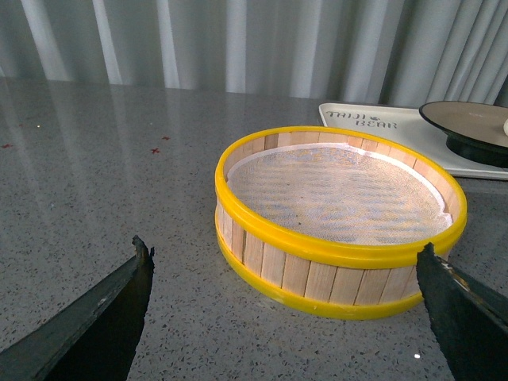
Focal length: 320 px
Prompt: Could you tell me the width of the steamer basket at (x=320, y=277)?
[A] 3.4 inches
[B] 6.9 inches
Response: [B] 6.9 inches

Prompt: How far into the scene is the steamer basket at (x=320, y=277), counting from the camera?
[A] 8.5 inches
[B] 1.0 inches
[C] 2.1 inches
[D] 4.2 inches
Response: [A] 8.5 inches

